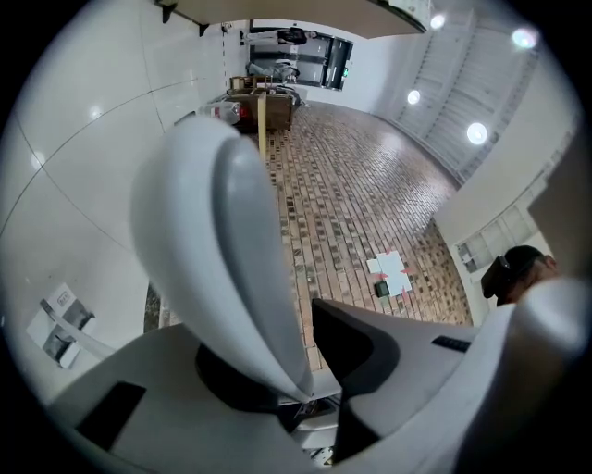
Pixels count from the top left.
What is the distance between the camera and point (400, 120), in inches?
157.6 inches

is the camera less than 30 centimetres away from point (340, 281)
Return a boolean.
False

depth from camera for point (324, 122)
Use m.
2.321 metres

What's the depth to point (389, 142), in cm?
240.1 centimetres

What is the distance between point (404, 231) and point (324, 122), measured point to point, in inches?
101.4 inches

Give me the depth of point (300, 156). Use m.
1.422 metres

